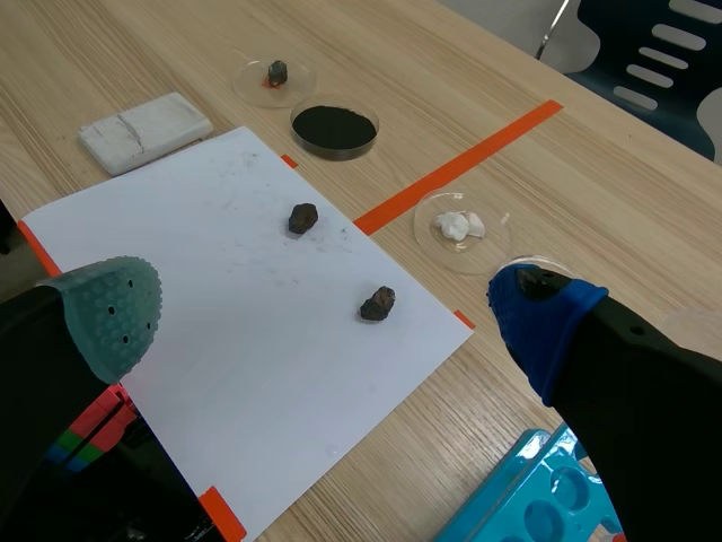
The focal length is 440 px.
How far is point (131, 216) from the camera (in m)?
0.35
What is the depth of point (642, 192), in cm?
45.0
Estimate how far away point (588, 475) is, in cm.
21.0
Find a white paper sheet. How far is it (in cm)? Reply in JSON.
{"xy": [227, 306], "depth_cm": 32.0}
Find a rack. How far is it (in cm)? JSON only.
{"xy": [530, 497], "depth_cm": 20.2}
